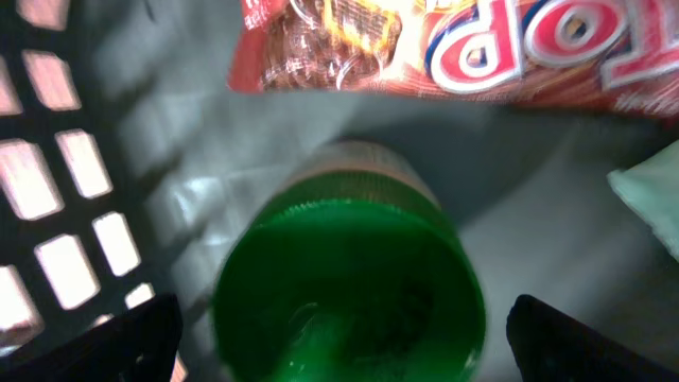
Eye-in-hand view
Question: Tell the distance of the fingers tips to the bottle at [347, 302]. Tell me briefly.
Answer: From the fingertips, the distance to the bottle at [347, 302] comes to 0.5 inches.

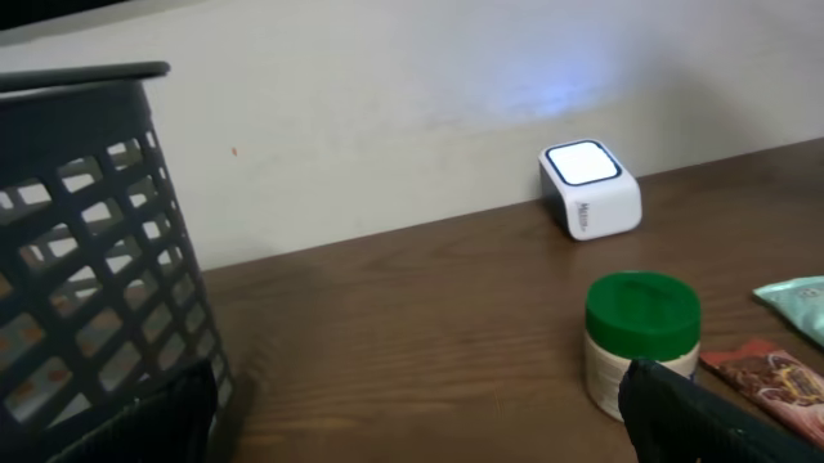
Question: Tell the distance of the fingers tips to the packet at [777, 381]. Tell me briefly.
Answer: From the fingertips, the distance to the packet at [777, 381] comes to 11.5 inches.

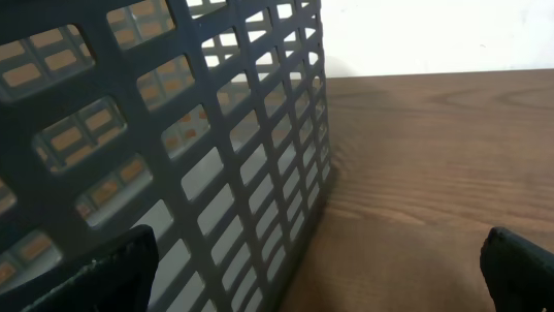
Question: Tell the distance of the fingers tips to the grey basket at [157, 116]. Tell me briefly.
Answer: From the fingertips, the distance to the grey basket at [157, 116] comes to 2.9 inches.

